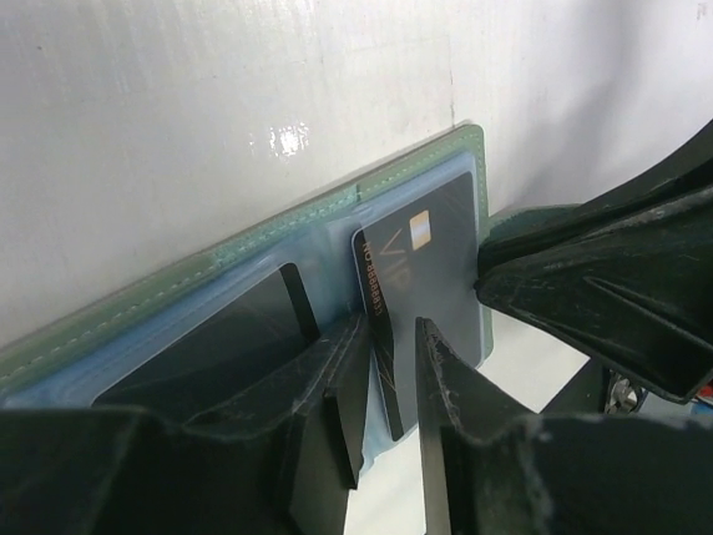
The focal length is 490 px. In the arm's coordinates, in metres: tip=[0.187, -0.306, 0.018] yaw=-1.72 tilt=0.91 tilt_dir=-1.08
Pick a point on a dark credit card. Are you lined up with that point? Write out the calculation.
Dark credit card: at (430, 258)
Spot straight below the gripper: (377, 316)
Error right in the image ≈ 0.026 m
Error up in the image ≈ 0.012 m
Image right, in the arm's axes = (cos(yaw), sin(yaw)) = (cos(-1.72), sin(-1.72)) = (-0.149, -0.989)
Image up, in the arm's axes = (-sin(yaw), cos(yaw)) = (0.989, -0.149)
Move = error right × image right + error up × image up = 0.026 × (-0.149, -0.989) + 0.012 × (0.989, -0.149) = (0.008, -0.028) m
New position = tip + move = (0.187, -0.306) + (0.008, -0.028) = (0.195, -0.334) m
Distance to move = √(0.008² + (-0.028)²) = 0.029 m
Lined up (within 0.02 m)? 0.029 ≥ 0.02, so no
